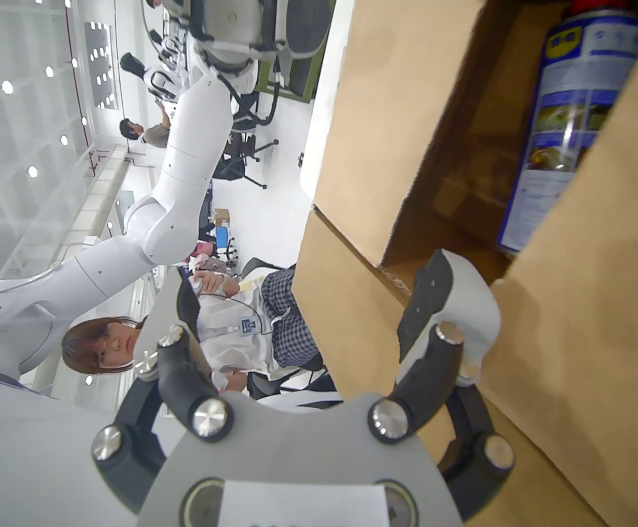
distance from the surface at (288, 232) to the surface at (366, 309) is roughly 2.032 m
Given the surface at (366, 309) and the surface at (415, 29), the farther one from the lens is the surface at (366, 309).
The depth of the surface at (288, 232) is 2.183 m.
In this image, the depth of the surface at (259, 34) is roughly 0.220 m.
